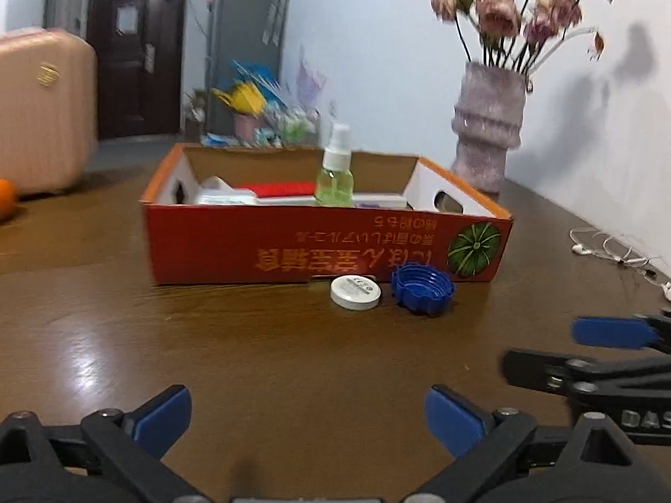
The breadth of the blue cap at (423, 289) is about 54 millimetres.
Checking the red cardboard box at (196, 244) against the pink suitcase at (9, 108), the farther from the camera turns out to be the pink suitcase.
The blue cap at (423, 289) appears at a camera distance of 329 millimetres.
